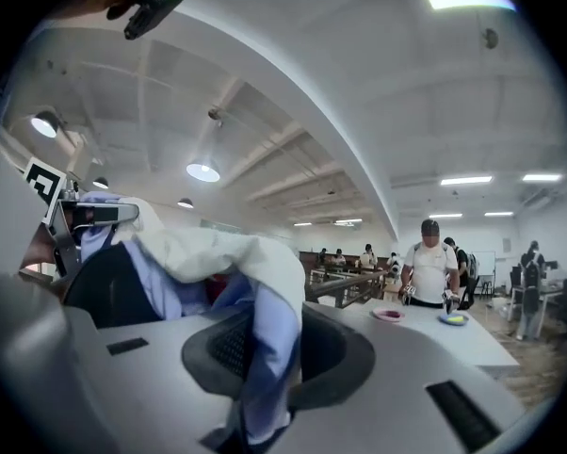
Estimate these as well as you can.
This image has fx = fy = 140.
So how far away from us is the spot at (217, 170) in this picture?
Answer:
Around 1.9 meters.
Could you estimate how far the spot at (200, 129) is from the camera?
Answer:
Around 2.7 meters.
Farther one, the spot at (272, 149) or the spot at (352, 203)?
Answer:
The spot at (352, 203).
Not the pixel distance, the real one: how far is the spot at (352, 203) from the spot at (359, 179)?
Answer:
Around 4.7 meters.
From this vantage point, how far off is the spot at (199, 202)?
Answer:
Around 5.5 meters.
